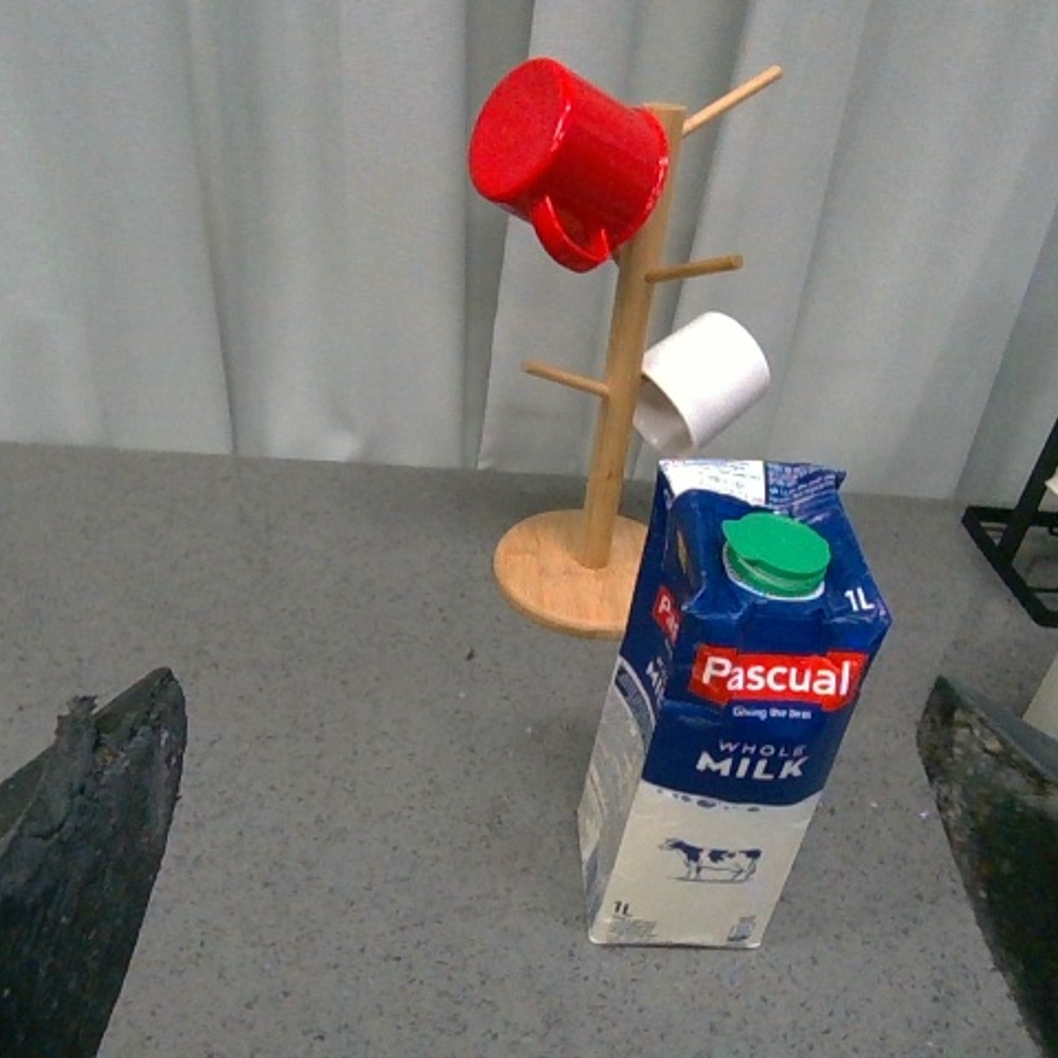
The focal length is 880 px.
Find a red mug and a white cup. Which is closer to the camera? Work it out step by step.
Red mug: at (565, 155), depth ≈ 38.6 cm
White cup: at (702, 373), depth ≈ 50.8 cm
Depths: 38.6 < 50.8
Answer: red mug
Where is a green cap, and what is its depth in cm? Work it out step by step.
Pixel: (781, 556)
Opposite edges: (726, 554), (829, 554)
Apparent size = 829 - 726 = 103 px
Physical size ≈ 3.4 cm
Depth = focal length × physical size / apparent size = 880 × 3.4 / 103 = 29.0 cm
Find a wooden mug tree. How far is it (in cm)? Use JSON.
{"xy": [565, 563], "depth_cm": 58.7}
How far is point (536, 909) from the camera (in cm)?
38.7
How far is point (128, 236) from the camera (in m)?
0.618
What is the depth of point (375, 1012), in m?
0.344
